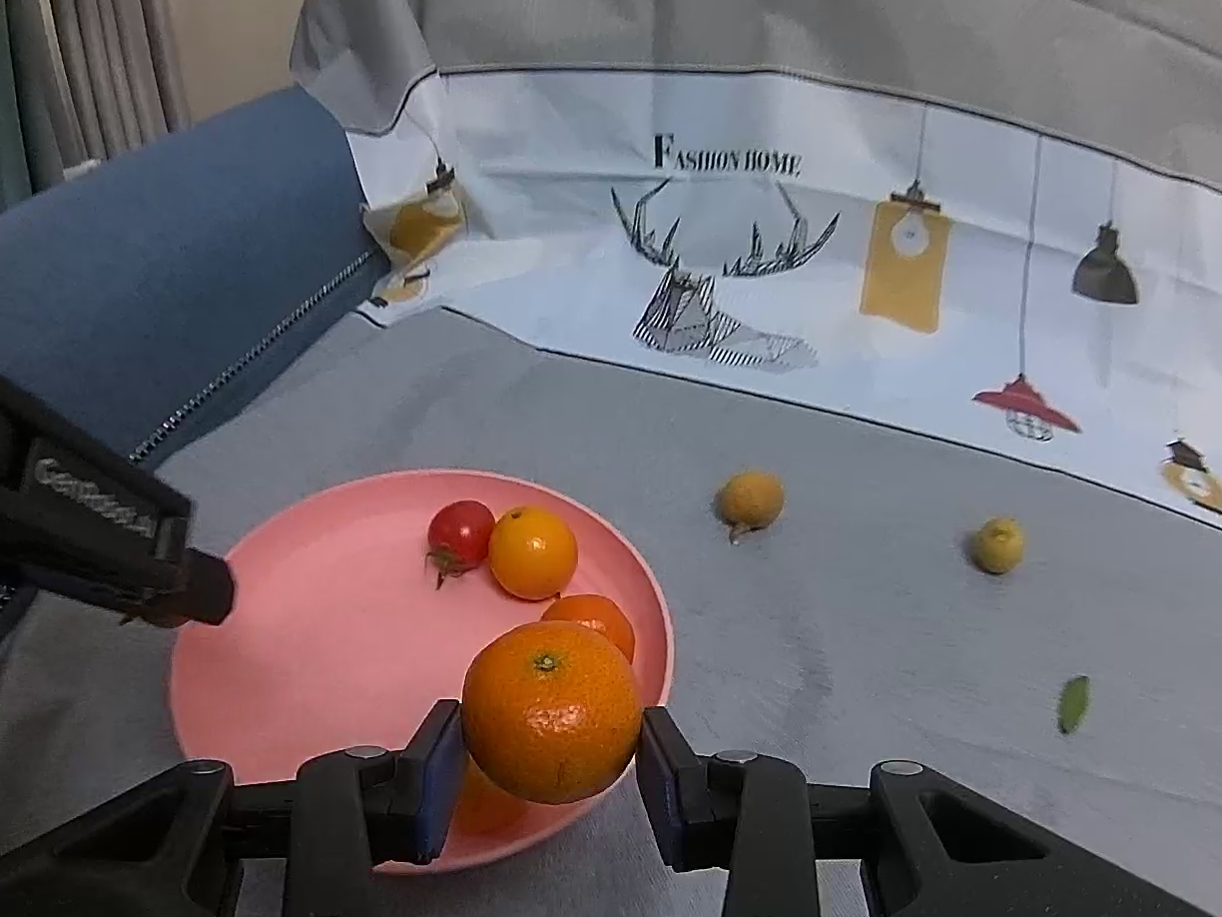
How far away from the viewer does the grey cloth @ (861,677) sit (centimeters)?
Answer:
29.2 cm
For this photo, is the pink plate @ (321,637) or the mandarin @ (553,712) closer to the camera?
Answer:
the mandarin
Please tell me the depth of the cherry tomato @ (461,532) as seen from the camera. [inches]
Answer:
12.9 in
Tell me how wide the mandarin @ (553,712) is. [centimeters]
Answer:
3.1 cm
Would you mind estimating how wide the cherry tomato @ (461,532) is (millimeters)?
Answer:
34 mm
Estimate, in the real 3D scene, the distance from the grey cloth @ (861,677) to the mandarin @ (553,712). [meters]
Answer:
0.215 m
